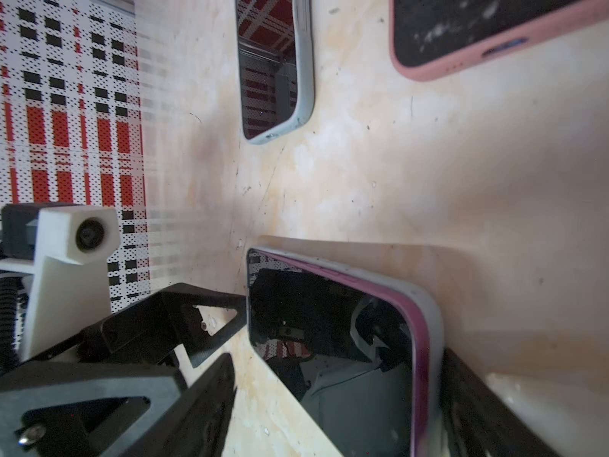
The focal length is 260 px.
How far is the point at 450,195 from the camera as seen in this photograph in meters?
0.086

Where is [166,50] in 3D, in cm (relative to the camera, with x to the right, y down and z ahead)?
(-19.9, -24.4, 39.4)

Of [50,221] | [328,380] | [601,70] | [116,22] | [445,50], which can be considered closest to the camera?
[601,70]

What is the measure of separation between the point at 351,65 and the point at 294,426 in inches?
8.19

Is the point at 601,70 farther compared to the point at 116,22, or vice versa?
the point at 116,22

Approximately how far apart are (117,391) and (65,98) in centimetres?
69.8

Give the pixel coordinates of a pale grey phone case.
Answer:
(431, 316)

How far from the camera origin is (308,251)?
0.153m

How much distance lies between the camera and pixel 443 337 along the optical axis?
0.089 meters

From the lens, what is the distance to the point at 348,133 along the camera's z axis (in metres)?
0.122

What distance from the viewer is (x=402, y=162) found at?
9.9 centimetres

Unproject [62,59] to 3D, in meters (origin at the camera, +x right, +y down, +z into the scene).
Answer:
(-0.499, -0.330, 0.583)

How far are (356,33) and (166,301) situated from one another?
0.740ft

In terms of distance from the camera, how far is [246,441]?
0.245m

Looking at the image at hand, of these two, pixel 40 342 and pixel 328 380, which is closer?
pixel 328 380

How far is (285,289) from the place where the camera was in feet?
0.484

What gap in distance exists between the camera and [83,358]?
0.581 feet

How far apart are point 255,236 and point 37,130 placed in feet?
2.088
